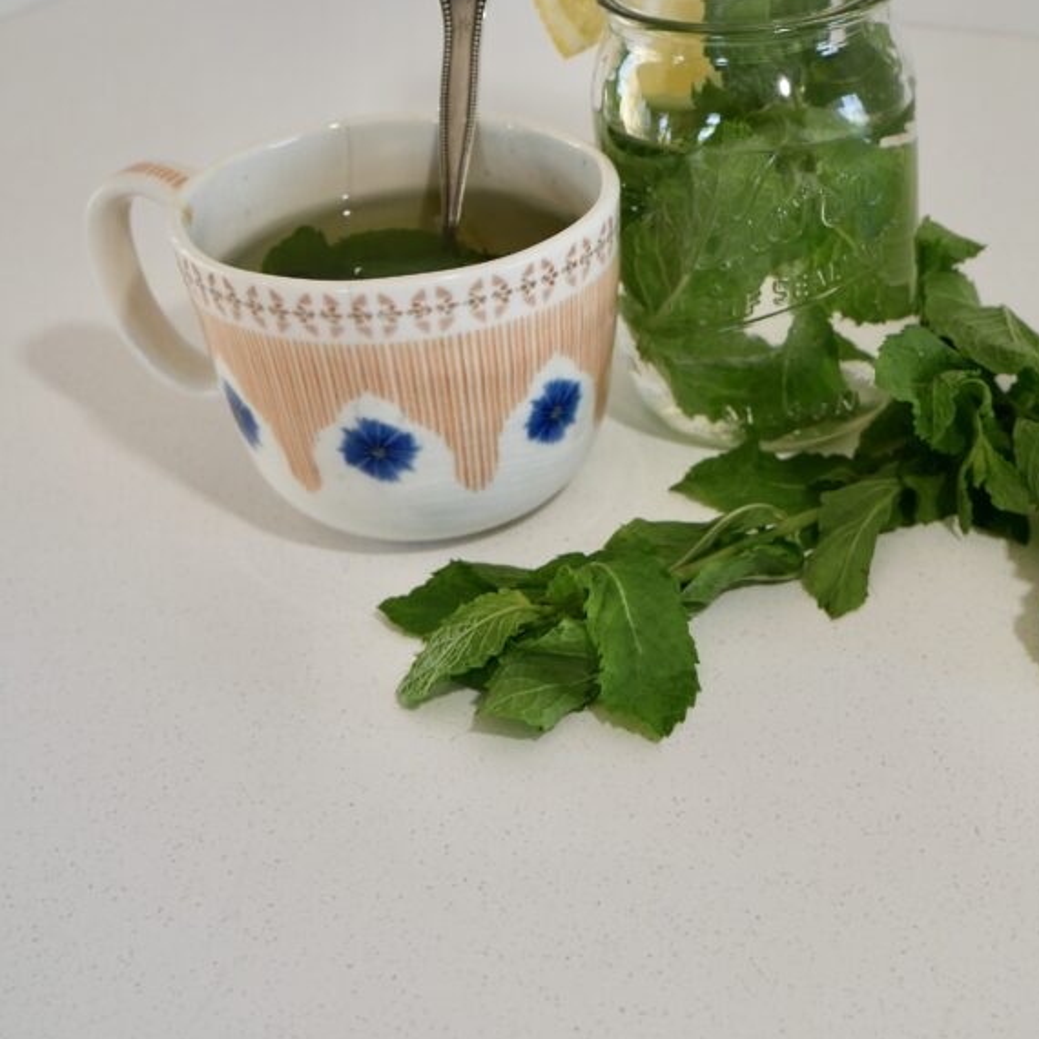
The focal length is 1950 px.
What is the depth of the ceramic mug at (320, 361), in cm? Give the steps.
Edges: (96, 271), (617, 271)
Physical size ≈ 18.0 cm
Size in the image = 617 - 96 = 521 px
Distance from the camera = focal length · physical size / size in the image = 1950 · 18.0 / 521 = 67.4 cm
